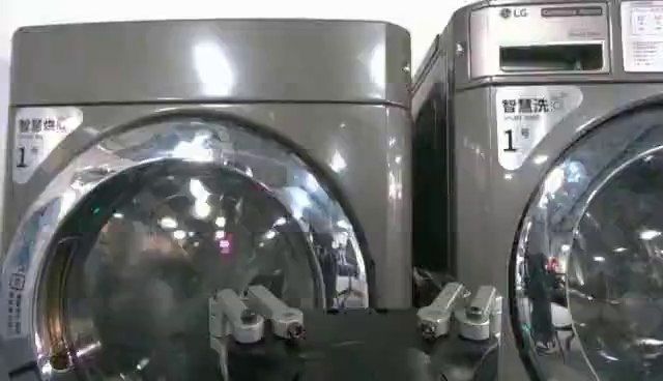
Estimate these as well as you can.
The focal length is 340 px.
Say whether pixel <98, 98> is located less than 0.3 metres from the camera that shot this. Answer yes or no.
No
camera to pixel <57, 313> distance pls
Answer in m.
About 0.520 metres
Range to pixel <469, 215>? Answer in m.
About 0.546 metres
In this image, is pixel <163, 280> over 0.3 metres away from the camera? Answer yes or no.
Yes
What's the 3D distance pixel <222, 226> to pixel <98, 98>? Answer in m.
About 0.273 metres
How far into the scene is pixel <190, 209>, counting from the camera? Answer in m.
About 0.539 metres
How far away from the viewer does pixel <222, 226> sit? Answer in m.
About 0.539 metres
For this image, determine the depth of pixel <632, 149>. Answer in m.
About 0.557 metres
